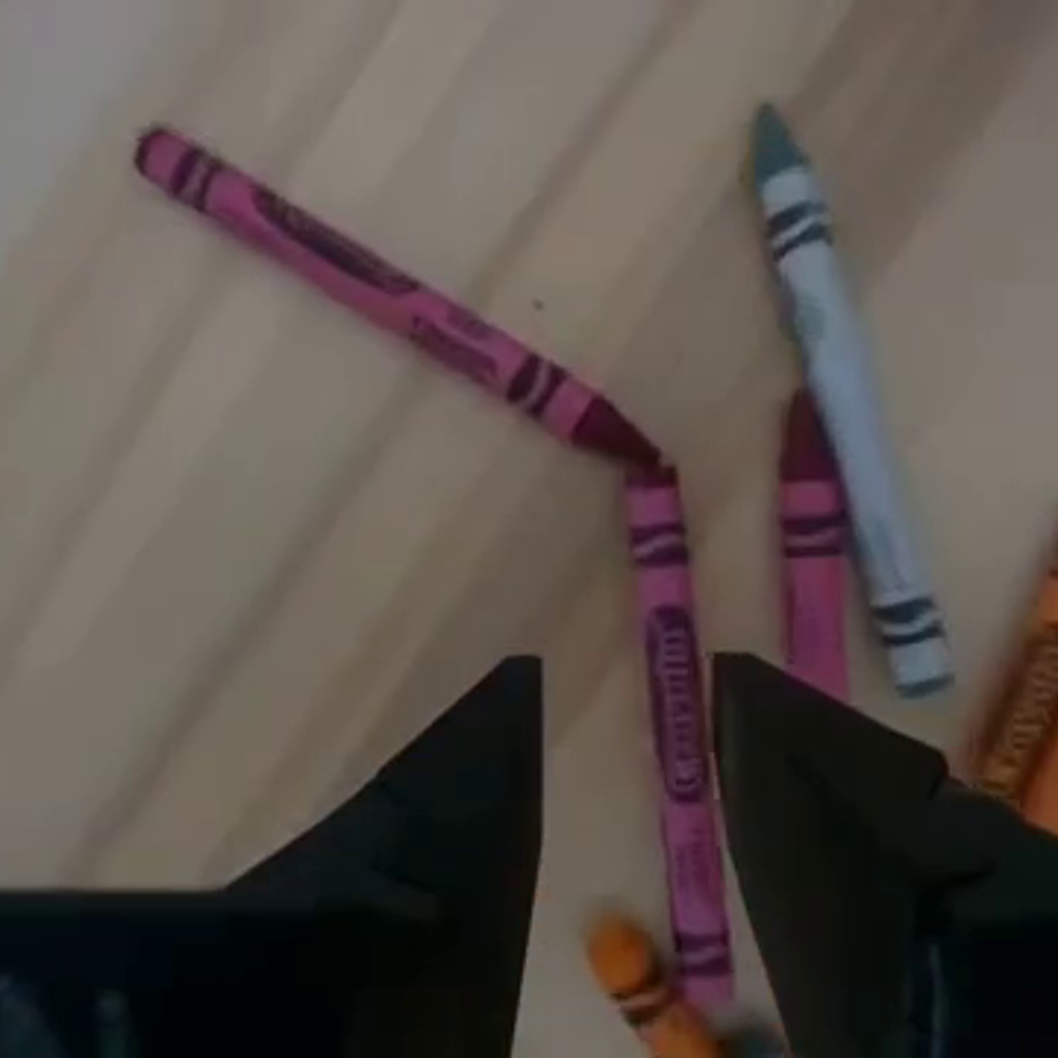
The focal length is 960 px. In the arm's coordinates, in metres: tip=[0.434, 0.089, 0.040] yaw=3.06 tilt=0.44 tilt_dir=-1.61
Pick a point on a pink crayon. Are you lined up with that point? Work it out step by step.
Pink crayon: pixel (671, 733)
Where the gripper would land: (628, 685)
Error right in the picture ≈ 0.006 m
Error up in the picture ≈ -0.007 m
Picture right, in the arm's axes = (cos(yaw), sin(yaw)) = (cos(3.06), sin(3.06)) = (-0.997, 0.082)
Picture up, in the arm's axes = (-sin(yaw), cos(yaw)) = (-0.082, -0.997)
Move = error right × picture right + error up × picture up = 0.006 × (-0.997, 0.082) + (-0.007) × (-0.082, -0.997) = (-0.005, 0.007) m
New position = tip + move = (0.434, 0.089) + (-0.005, 0.007) = (0.429, 0.096) m
Distance to move = √((-0.005)² + 0.007²) = 0.009 m
Lined up (within 0.02 m)? 0.009 < 0.02, so yes
